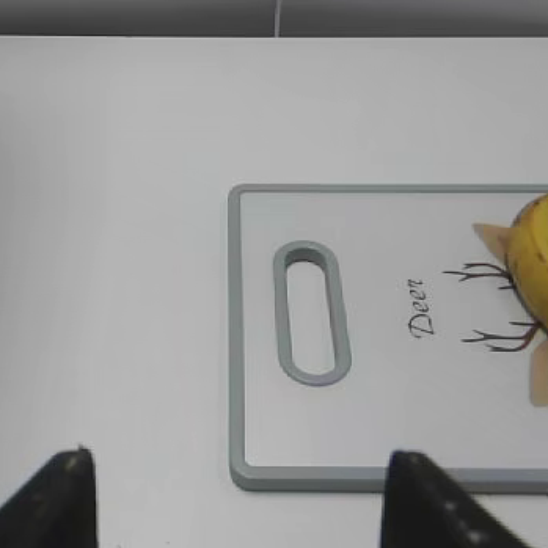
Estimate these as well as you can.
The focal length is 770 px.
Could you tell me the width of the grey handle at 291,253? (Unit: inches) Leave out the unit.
1.6

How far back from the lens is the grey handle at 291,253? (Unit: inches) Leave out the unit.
19.4

